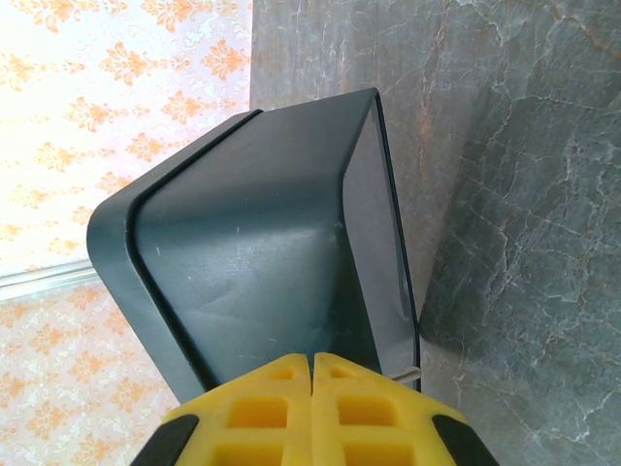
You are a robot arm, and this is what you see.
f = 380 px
Give an estimate of the distance between the surface at (200,54) and the surface at (536,403).
Approximately 51.3 cm.
camera distance: the surface at (536,403) less than the surface at (600,146)? Write 1 for yes and 0 for no.
0
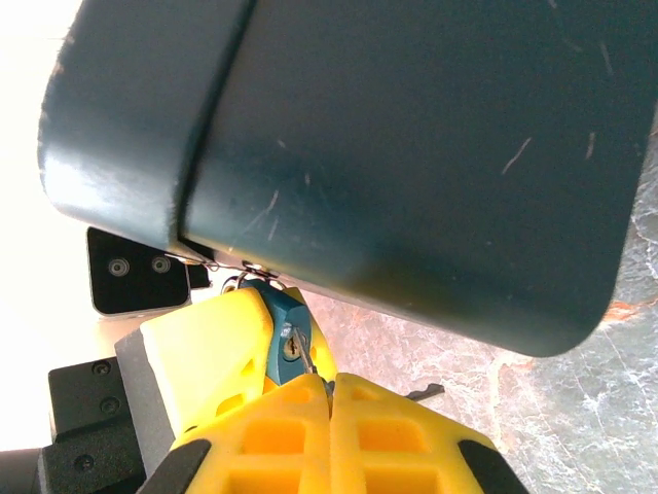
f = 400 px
Give an estimate of the distance between the surface at (633,327) and the surface at (627,270).
Approximately 1.8 cm.
camera distance: the surface at (638,272) less than the surface at (416,377)? Write 1 for yes and 0 for no.
1
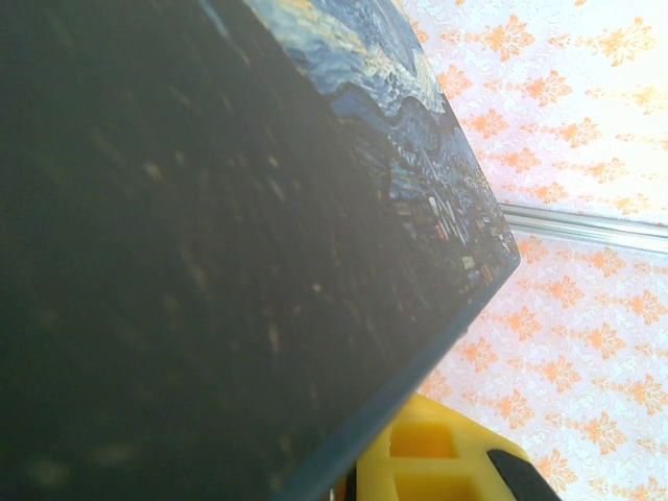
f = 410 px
Give an estimate of the distance between the surface at (635,437) and the surface at (642,88).
Approximately 48.5 cm.
camera distance: the surface at (611,84) less than the surface at (258,62)? Write 1 for yes and 0 for no.
0
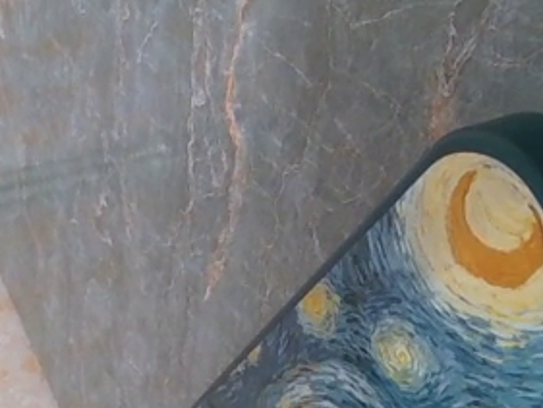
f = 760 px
Give an estimate of the distance between the surface at (314,194) and the surface at (317,24).
Approximately 6.1 cm.
camera distance: the surface at (501,397) less than the surface at (317,24)? Write 1 for yes and 0 for no.
1
